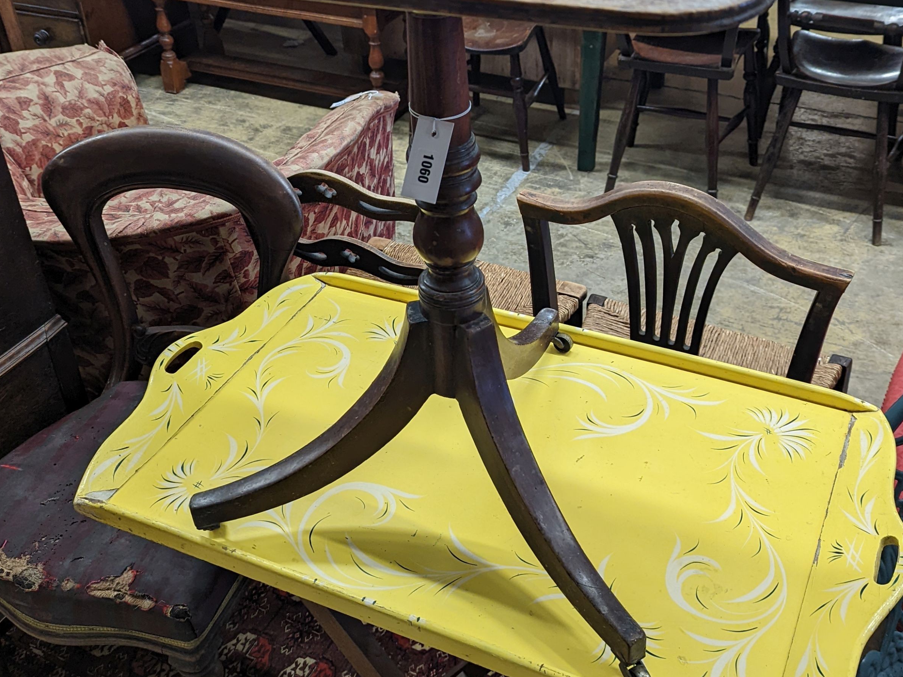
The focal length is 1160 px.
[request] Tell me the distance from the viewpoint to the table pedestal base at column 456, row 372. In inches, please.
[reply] 42.6
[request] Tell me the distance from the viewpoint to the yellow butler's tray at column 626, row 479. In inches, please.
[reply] 43.5
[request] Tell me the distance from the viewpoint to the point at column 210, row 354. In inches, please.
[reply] 51.2
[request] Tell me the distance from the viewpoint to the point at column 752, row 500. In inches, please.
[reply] 42.3
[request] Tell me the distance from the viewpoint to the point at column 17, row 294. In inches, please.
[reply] 61.1
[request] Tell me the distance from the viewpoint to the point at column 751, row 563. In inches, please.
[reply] 40.1
